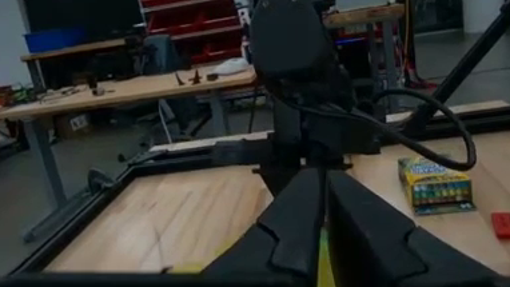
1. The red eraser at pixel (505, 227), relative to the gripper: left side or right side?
Right
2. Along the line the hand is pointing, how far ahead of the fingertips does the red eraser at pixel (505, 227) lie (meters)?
~0.290 m
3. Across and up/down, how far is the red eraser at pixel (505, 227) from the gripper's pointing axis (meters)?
0.215 m to the right, 0.206 m down
